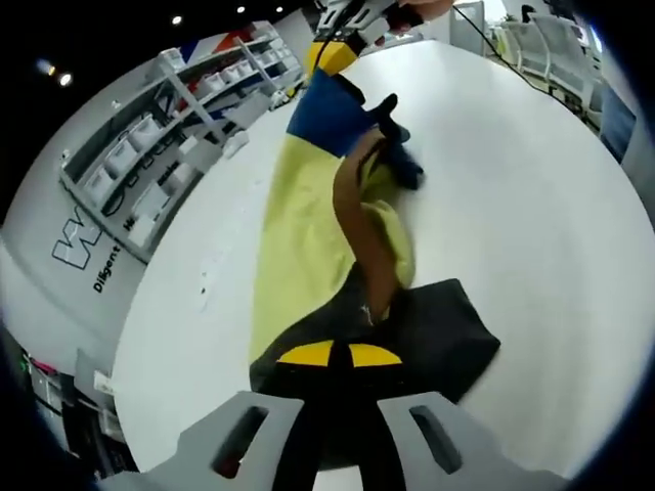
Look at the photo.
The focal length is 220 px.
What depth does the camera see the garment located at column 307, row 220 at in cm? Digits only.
17.4

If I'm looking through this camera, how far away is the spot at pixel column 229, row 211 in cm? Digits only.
38.8

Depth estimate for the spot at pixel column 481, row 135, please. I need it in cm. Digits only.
19.1

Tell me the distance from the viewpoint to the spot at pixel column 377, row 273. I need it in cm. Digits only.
12.5

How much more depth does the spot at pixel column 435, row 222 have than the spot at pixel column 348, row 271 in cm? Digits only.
2.8

